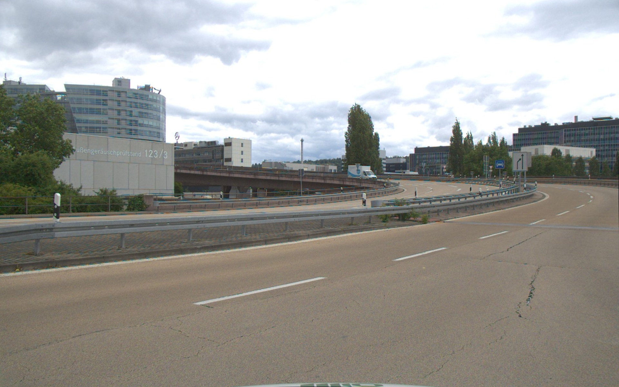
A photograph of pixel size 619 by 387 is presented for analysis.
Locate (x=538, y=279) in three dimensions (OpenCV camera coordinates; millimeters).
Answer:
(4137, 1563, 9619)

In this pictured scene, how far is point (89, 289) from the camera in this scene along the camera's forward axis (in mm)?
7703

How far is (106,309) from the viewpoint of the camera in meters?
6.48

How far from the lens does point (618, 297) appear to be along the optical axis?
7.99m

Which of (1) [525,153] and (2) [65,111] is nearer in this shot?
(1) [525,153]

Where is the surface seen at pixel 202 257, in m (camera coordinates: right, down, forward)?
(-2.50, 1.43, 11.67)

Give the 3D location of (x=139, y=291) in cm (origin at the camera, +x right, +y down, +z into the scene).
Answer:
(-258, 142, 767)

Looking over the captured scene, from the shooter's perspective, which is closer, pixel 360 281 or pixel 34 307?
pixel 34 307

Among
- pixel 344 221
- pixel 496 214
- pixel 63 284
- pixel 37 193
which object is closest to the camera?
pixel 63 284

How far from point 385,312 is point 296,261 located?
15.7 ft

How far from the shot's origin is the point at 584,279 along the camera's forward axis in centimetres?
958

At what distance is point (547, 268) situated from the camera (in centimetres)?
1091

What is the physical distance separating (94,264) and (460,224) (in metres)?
16.0

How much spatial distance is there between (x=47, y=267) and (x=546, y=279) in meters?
9.29

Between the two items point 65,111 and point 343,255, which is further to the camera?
point 65,111

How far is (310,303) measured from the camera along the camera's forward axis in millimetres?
7141

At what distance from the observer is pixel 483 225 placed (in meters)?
21.3

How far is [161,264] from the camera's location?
34.2 feet

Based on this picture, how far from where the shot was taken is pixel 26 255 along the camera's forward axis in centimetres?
1023

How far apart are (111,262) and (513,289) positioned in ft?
25.0

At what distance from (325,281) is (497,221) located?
16.1 metres

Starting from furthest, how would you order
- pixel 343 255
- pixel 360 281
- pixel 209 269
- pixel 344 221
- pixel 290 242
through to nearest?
pixel 344 221, pixel 290 242, pixel 343 255, pixel 209 269, pixel 360 281

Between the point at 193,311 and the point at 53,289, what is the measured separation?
272 centimetres
